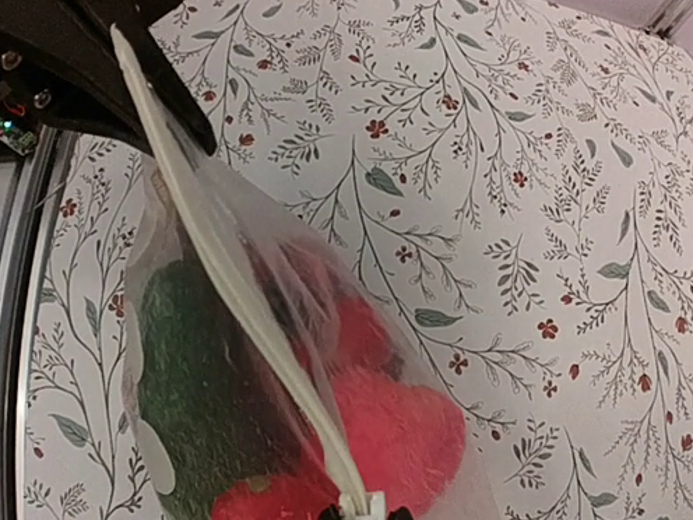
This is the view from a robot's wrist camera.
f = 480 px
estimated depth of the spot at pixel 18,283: 11.8 inches
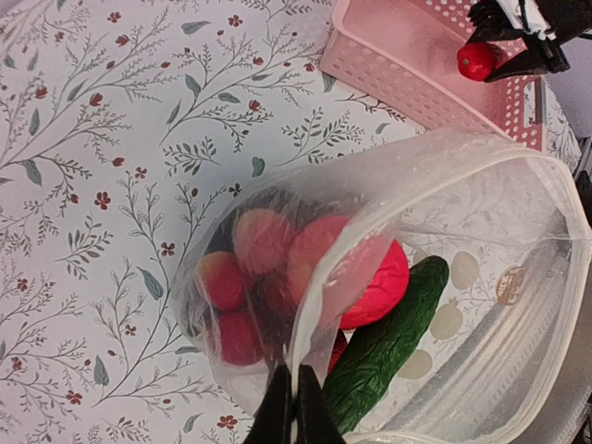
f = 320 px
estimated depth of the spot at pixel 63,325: 9.4 inches
